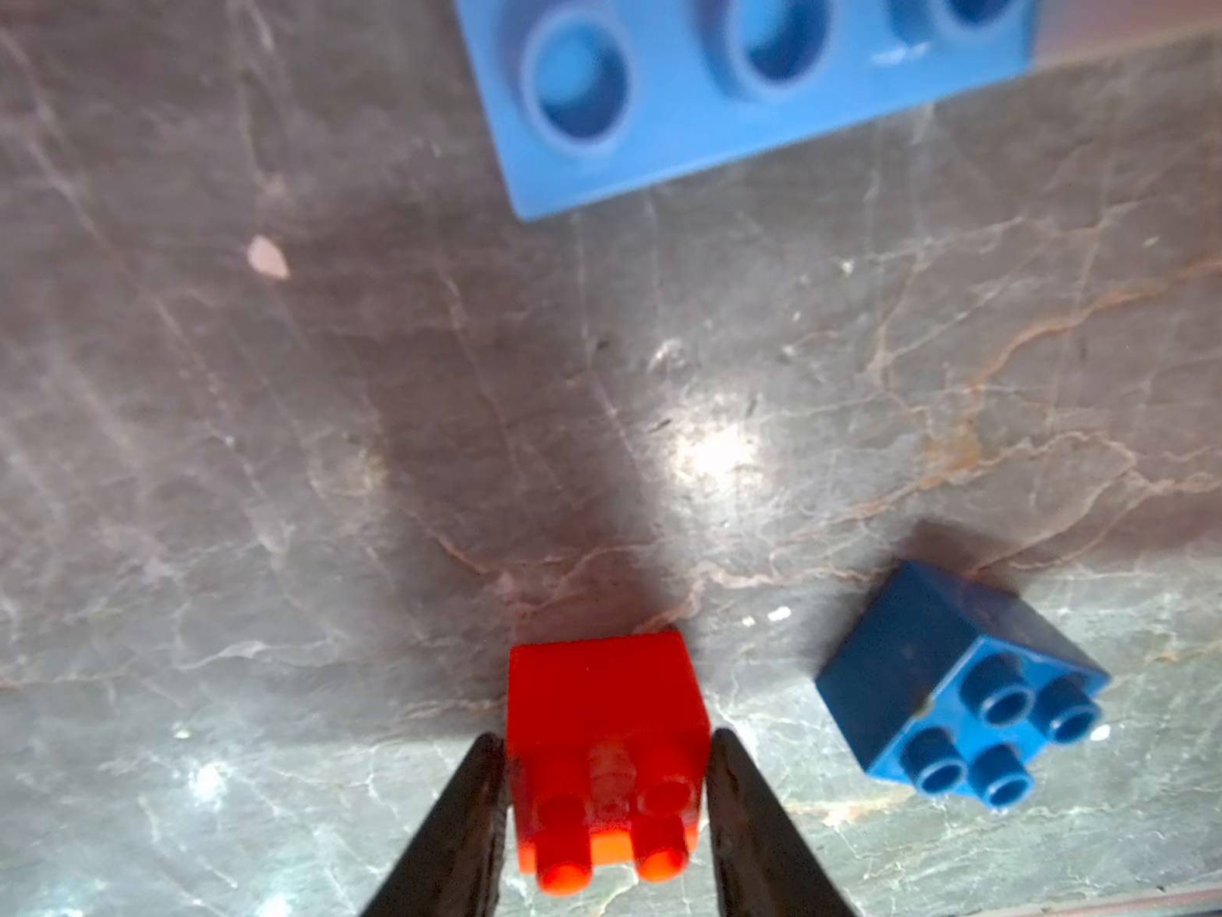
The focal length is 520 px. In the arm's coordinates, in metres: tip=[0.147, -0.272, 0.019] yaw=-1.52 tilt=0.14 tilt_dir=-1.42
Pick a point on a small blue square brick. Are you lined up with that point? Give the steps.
Small blue square brick: at (953, 686)
Going straight down, the gripper lands at: (605, 760)
Offset right in the picture: about 0.055 m
Offset up in the picture: about 0.020 m
Picture right, in the arm's axes = (cos(yaw), sin(yaw)) = (cos(-1.52), sin(-1.52)) = (0.051, -0.999)
Picture up, in the arm's axes = (-sin(yaw), cos(yaw)) = (0.999, 0.051)
Move = offset right * picture right + offset up * picture up = 0.055 * (0.051, -0.999) + 0.020 * (0.999, 0.051) = (0.023, -0.054) m
Target = tip + move = (0.147, -0.272) + (0.023, -0.054) = (0.170, -0.326) m
Distance to move = sqrt(0.023^2 + (-0.054)^2) = 0.059 m
Lined up (within 0.02 m)? 0.059 >= 0.02, so no
